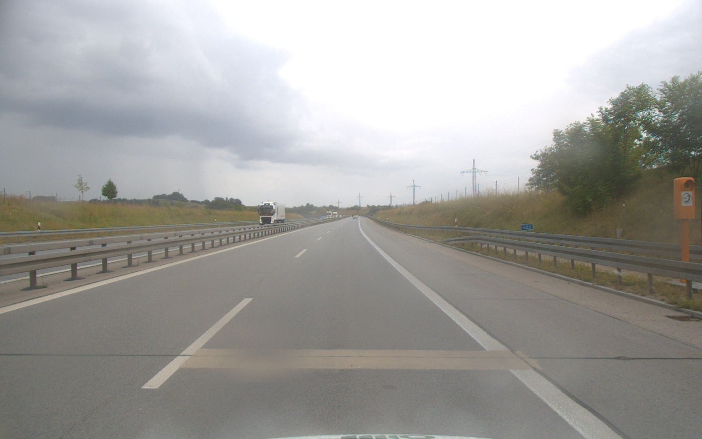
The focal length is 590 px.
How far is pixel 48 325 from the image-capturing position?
816 cm

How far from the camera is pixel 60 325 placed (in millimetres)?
8243

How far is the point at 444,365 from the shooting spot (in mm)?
6180

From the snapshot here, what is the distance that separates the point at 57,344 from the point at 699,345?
25.6 feet

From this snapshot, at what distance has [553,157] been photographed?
30931 mm

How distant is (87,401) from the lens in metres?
4.89

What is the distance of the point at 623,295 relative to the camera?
12.2 meters

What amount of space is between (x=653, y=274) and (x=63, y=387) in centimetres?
1102

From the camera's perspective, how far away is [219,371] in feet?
19.2

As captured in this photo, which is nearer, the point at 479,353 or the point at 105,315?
the point at 479,353

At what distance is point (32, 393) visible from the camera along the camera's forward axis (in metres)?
5.07

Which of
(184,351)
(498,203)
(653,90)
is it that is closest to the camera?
(184,351)

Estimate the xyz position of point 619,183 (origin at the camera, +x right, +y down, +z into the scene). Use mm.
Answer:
(11800, -1388, 26518)

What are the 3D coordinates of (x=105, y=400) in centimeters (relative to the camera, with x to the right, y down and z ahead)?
(-207, 145, 486)

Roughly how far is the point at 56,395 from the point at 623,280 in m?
11.8

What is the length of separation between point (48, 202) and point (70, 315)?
49625mm

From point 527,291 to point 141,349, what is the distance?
8.66 m

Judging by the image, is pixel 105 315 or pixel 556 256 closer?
pixel 105 315

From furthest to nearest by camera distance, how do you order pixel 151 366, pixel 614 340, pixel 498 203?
pixel 498 203 > pixel 614 340 > pixel 151 366

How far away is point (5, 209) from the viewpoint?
44367 mm

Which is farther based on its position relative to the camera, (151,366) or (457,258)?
(457,258)

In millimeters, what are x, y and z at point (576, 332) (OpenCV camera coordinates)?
(3037, 1538, 8158)

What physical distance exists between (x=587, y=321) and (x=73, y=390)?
707 cm
